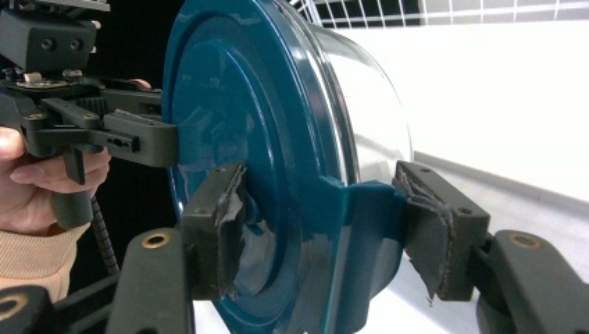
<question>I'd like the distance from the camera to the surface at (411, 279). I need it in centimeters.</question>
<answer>Seen from the camera, the surface at (411, 279) lies at a depth of 33.8 centimeters.</answer>
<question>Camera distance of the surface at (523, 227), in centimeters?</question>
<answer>The distance between the lens and the surface at (523, 227) is 31.2 centimeters.</answer>
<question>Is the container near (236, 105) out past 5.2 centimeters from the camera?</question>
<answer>Yep.</answer>
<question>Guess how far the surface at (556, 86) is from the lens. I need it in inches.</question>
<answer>Measured from the camera, the surface at (556, 86) is 15.8 inches away.</answer>
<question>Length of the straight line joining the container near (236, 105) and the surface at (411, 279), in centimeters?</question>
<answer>Straight-line distance, the container near (236, 105) to the surface at (411, 279): 31.8 centimeters.</answer>
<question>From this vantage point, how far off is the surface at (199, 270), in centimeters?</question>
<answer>The surface at (199, 270) has a depth from the camera of 6.6 centimeters.</answer>
